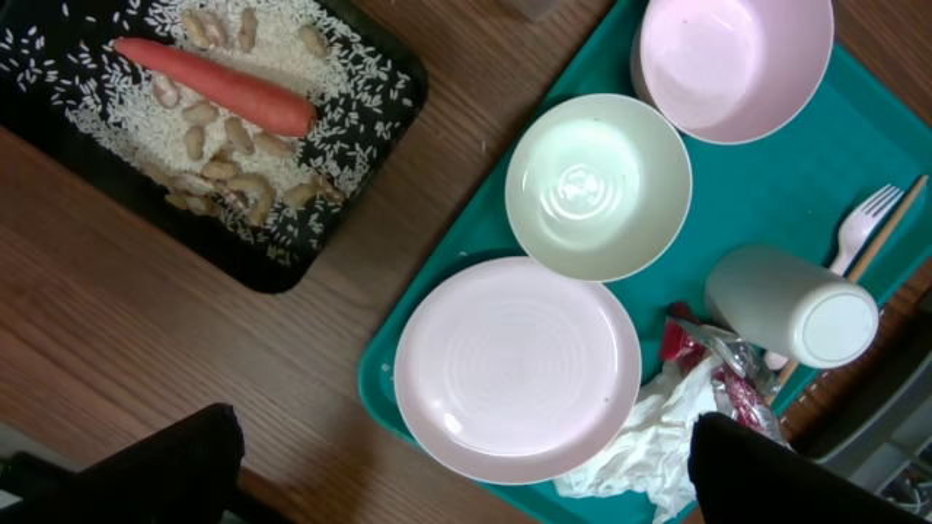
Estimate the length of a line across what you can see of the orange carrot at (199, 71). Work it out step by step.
True size ≈ 12.9 cm
Edge pixels: (132, 38), (311, 127)
Size in pixels = √((311 - 132)² + (127 - 38)²) = 200 px
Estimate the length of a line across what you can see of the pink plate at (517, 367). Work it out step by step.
True size ≈ 18.6 cm
Edge pixels: (403, 333), (627, 415)
Size in pixels = √((627 - 403)² + (415 - 333)²) = 239 px
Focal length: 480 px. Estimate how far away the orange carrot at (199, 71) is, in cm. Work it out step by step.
Distance = focal length · true size / size in pixels = 480 · 12.9 / 200 = 31.0 cm
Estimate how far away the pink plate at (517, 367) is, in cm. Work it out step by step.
Distance = focal length · true size / size in pixels = 480 · 18.6 / 239 = 37.4 cm
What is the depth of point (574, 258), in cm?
33.6
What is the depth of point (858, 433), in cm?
36.2
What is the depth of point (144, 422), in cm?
37.8
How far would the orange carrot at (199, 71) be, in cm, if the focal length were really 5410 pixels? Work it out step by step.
Distance = focal length · true size / size in pixels = 5410 · 12.9 / 200 = 348.9 cm
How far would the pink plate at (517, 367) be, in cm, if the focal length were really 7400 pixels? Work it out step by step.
Distance = focal length · true size / size in pixels = 7400 · 18.6 / 239 = 575.9 cm
